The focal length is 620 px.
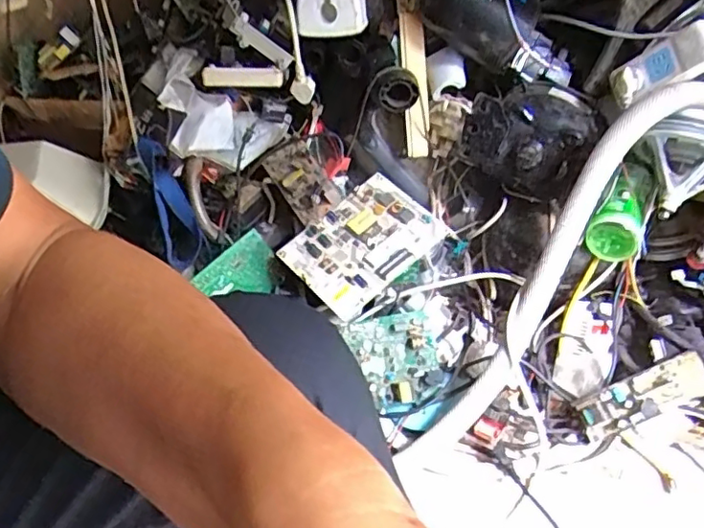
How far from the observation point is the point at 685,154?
772 mm

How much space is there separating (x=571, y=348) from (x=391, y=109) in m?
0.429

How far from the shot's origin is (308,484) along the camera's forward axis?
15.4 cm

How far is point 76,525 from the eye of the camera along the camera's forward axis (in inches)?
12.99

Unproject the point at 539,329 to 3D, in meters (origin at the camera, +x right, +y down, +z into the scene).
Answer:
(0.279, 0.097, 0.911)

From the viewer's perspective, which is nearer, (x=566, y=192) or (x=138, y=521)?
(x=138, y=521)

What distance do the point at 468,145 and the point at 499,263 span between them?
19.3 centimetres

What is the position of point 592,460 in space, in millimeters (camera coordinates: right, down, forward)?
(323, 263, 821)

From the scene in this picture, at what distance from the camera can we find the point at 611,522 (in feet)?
2.550

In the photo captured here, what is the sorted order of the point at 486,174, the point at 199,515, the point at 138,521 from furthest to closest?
the point at 486,174
the point at 138,521
the point at 199,515

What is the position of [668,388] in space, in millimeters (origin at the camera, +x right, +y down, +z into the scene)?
(414, 163, 797)

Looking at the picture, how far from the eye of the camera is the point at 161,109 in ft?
2.622

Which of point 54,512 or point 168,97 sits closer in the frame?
point 54,512

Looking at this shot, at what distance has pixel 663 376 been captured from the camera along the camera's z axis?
2.636 feet

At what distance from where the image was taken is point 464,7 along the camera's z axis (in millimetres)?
877

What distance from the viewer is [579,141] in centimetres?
82.8

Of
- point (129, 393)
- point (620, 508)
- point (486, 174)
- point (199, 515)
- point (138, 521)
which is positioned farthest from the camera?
point (486, 174)

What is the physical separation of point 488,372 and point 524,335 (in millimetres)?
78

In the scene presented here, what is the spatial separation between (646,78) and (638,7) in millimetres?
99

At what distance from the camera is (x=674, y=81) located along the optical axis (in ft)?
2.486

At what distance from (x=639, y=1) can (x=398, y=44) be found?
0.328 metres

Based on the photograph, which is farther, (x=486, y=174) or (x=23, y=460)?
(x=486, y=174)

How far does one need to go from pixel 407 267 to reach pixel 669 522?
0.462m
